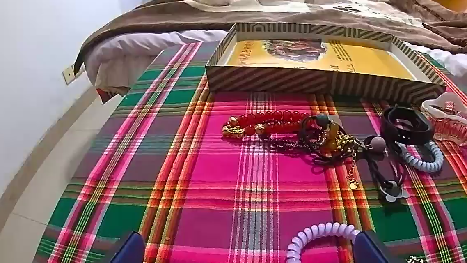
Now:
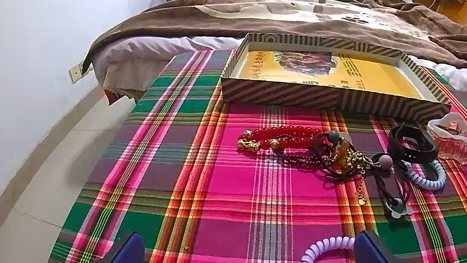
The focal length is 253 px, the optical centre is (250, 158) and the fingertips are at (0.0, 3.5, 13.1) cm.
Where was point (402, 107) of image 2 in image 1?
[395, 88]
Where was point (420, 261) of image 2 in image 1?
[418, 248]
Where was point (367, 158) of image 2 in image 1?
[358, 141]
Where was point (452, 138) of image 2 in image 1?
[448, 118]
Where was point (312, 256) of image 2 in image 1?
[299, 244]
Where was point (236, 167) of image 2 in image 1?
[220, 155]
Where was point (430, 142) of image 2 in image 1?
[425, 123]
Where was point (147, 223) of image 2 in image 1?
[130, 215]
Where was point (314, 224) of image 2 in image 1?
[301, 210]
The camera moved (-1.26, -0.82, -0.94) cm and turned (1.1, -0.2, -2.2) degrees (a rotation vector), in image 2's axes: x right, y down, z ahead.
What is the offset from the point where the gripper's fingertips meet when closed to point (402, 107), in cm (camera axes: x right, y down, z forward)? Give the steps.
Same point in image 1: (395, 88)
Lens distortion: too large to triangulate
Depth by eye ≈ 28.2 cm
Right of the camera ≈ 19.9 cm
Down from the camera ≈ -6.7 cm
Offset = (right, down, depth) − fingertips = (19.9, -6.7, 28.2) − (0.0, 3.5, 13.1) = (19.9, -10.2, 15.1) cm
Between the fingers? no
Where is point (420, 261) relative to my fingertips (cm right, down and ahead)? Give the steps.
Same point in image 1: (418, 248)
Lens distortion: too large to triangulate
Depth by eye ≈ 15.3 cm
Right of the camera ≈ 13.3 cm
Down from the camera ≈ 8.1 cm
Offset = (right, down, depth) − fingertips = (13.3, 8.1, 15.3) − (0.0, 3.5, 13.1) = (13.3, 4.6, 2.2) cm
Between the fingers? no
